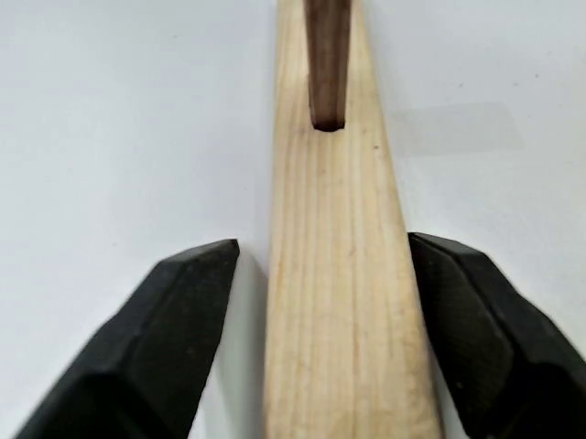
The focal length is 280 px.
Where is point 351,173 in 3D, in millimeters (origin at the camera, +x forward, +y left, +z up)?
(86, -16, 18)

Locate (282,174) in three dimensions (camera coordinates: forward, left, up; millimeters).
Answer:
(88, 6, 18)

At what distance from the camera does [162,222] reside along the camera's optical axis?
0.357 ft

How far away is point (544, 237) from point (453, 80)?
0.076 meters

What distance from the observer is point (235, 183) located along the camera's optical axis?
0.367 ft

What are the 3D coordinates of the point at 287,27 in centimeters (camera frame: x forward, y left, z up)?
(11.2, 0.5, 8.3)

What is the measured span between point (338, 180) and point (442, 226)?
45 millimetres

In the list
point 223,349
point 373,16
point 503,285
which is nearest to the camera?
point 503,285

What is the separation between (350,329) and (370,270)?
1.6 centimetres

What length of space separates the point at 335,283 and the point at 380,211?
0.025 m

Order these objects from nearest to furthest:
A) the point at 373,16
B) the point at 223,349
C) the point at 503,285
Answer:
the point at 503,285
the point at 223,349
the point at 373,16

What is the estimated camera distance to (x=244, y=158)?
11.5 cm

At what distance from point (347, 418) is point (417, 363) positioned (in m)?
0.021

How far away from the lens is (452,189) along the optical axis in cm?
10.5

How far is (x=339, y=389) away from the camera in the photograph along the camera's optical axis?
0.214 feet

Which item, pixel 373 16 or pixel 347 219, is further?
pixel 373 16

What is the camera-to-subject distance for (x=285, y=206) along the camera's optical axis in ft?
0.276

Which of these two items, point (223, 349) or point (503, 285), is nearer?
point (503, 285)

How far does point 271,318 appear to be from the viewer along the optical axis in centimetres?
7.5

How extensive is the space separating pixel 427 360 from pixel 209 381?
62 millimetres

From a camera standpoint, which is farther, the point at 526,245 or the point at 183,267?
the point at 526,245

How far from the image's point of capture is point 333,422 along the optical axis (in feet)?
0.208

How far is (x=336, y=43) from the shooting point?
2.55 inches
